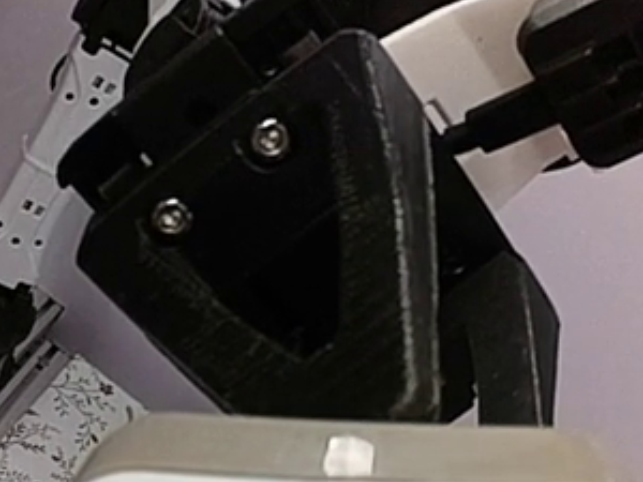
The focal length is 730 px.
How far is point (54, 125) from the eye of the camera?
494mm

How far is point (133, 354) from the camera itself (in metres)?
0.785

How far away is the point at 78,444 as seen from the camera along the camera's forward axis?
660mm

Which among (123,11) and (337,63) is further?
(123,11)

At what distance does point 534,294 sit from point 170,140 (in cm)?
7.6

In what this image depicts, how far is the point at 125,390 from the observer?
0.796 m

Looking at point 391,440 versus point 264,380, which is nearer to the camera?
point 391,440

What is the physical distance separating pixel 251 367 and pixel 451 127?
88mm

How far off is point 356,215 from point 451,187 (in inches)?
2.13

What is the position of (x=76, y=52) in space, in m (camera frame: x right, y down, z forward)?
(-0.171, -0.134, 0.483)

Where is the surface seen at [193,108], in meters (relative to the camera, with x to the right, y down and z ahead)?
(-0.024, -0.025, 0.135)

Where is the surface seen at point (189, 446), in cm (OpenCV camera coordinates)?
(-0.9, 1.4, 4.9)

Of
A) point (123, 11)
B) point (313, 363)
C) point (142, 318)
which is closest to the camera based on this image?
point (313, 363)

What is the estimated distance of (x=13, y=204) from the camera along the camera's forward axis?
50.5cm

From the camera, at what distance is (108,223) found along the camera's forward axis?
119 millimetres

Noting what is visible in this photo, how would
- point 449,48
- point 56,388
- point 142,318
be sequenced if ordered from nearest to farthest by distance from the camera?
point 142,318 < point 449,48 < point 56,388

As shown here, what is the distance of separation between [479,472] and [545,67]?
105 mm

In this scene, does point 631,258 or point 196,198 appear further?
point 631,258

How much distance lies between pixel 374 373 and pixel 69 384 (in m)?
0.710

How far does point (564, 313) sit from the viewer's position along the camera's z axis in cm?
75.9

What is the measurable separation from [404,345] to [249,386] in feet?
0.069

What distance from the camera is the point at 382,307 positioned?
8.1cm

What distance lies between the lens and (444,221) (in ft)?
0.472
